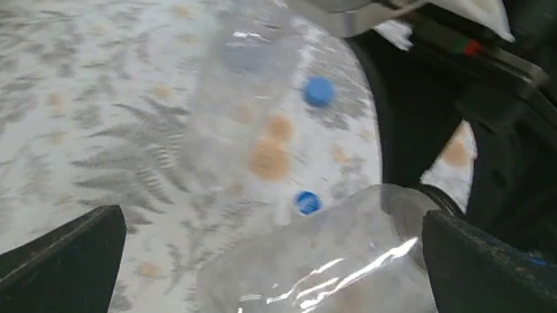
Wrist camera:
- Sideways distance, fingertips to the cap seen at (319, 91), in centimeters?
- right by 4.5 cm
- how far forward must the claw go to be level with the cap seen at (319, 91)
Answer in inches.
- 12.6 in
